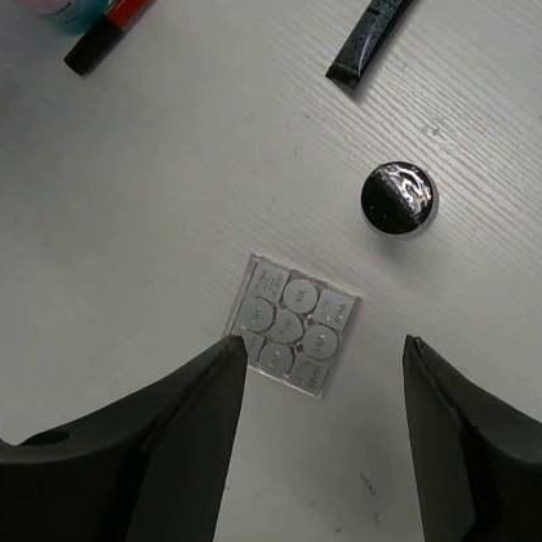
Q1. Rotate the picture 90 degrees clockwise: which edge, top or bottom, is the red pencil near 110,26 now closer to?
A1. top

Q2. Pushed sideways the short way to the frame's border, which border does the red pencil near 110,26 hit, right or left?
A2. left

